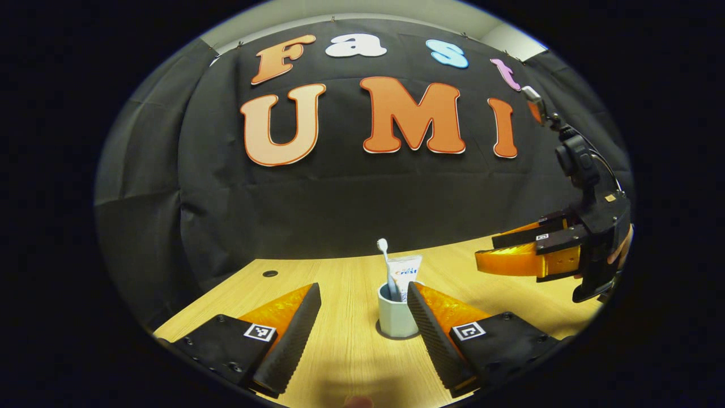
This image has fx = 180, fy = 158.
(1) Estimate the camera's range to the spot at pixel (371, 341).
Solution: around 247 mm
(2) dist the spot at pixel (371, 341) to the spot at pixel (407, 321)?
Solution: around 95 mm
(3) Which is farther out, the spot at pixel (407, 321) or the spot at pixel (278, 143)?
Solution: the spot at pixel (278, 143)
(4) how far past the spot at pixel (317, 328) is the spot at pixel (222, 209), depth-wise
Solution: around 274 mm
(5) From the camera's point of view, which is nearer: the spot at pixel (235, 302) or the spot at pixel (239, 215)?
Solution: the spot at pixel (235, 302)
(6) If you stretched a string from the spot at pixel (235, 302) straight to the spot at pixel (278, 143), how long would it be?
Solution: around 585 mm
